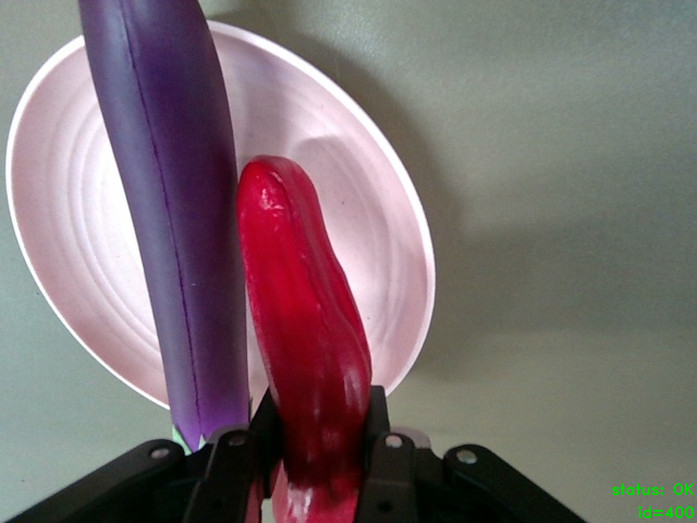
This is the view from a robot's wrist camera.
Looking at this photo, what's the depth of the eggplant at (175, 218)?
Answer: Approximately 13.6 centimetres.
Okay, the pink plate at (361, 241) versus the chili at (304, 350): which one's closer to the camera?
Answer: The chili.
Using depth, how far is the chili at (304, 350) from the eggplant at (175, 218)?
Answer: Approximately 6.1 centimetres.
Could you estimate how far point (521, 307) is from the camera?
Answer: Approximately 18.3 centimetres.
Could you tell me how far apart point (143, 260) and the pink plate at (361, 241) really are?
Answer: Approximately 8.4 centimetres.
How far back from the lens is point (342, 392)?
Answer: Approximately 12.2 centimetres.
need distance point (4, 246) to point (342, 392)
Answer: Approximately 23.2 centimetres.
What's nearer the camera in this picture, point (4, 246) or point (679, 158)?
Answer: Point (679, 158).
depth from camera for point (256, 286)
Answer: Approximately 12.1 centimetres.
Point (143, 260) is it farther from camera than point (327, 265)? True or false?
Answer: True.
